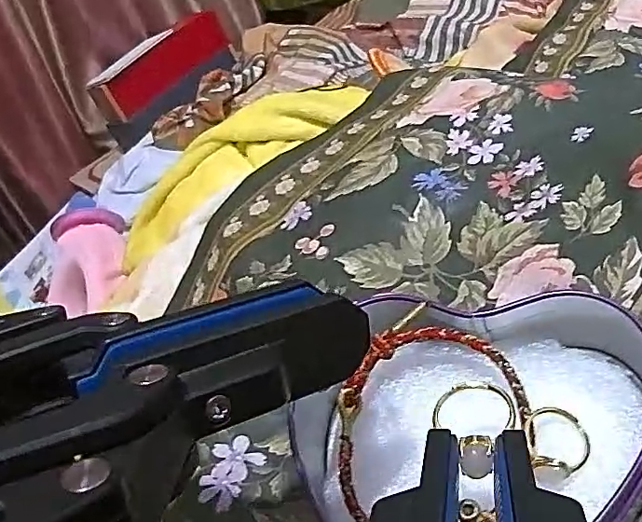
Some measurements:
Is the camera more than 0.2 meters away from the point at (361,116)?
Yep
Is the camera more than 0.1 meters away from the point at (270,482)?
Yep
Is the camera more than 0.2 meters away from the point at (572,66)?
Yep
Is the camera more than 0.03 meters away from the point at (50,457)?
Yep
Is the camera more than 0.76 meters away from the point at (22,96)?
Yep
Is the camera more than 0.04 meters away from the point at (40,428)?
Yep
